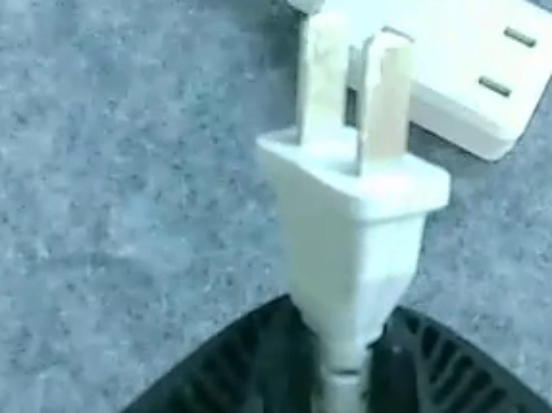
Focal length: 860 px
### What's the range from the camera to the white outlet block located at column 433, row 48? Give it in m.
0.16 m

### Can you tell me whether point column 399, row 183 or point column 501, row 170 is closer to the camera?
point column 399, row 183

### What's the distance between point column 537, row 252 and the white two-prong plug located at column 351, row 239? Give it in m.
0.08 m

### Given 0.23 m, is the white two-prong plug located at column 351, row 239 nearer the camera than that?
yes

### Find the depth of point column 174, row 91. Give it in m.
0.19 m

### What's the depth of point column 537, row 252 in this frame? Give it in m.
0.18 m

